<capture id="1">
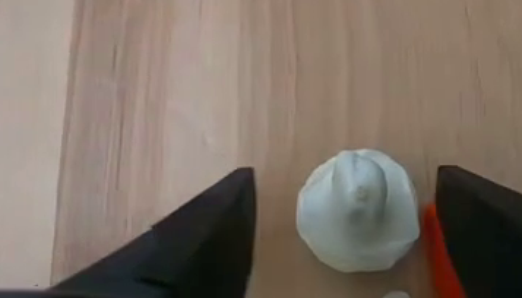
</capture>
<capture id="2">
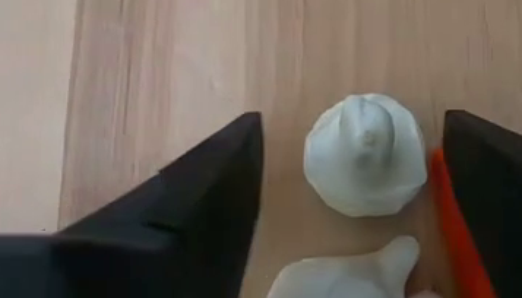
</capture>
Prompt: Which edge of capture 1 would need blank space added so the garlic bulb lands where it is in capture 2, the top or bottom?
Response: bottom

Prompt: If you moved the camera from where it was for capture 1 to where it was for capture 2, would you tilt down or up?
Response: down

